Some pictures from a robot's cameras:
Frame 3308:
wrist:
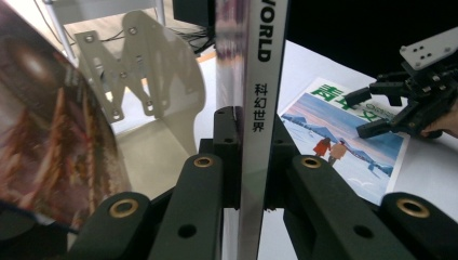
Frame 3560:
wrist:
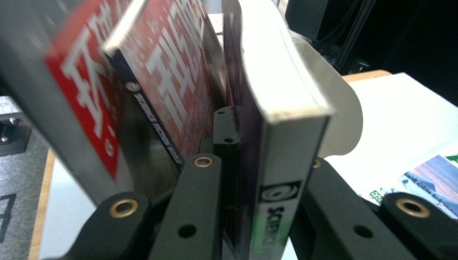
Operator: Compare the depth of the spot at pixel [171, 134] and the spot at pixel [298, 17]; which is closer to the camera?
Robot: the spot at pixel [171, 134]
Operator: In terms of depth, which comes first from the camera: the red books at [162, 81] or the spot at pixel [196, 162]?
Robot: the spot at pixel [196, 162]
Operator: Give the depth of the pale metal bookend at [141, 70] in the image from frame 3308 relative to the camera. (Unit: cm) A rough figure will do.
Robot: ~31 centimetres
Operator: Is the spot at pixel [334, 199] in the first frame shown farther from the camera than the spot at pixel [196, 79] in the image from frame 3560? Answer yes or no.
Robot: no
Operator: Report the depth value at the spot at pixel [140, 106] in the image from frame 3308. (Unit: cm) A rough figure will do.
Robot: ~41 centimetres
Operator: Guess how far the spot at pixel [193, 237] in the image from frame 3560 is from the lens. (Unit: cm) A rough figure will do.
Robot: ~5 centimetres
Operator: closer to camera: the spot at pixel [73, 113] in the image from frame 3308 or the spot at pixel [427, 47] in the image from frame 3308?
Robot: the spot at pixel [73, 113] in the image from frame 3308
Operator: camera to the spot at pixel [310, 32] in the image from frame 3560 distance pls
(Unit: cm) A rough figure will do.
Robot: ~188 centimetres
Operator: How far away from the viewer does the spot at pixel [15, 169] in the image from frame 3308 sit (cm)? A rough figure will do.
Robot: ~13 centimetres
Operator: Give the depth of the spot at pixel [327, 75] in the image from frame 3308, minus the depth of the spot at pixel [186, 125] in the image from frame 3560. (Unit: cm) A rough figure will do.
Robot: 39 centimetres
